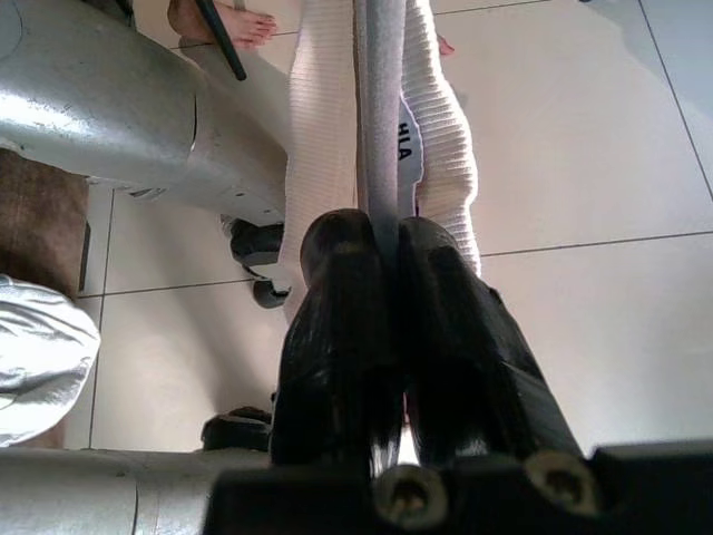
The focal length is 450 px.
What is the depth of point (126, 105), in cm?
25.0
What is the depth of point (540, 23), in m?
0.997
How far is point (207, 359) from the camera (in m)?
0.779
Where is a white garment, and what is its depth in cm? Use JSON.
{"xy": [48, 337], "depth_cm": 65.0}
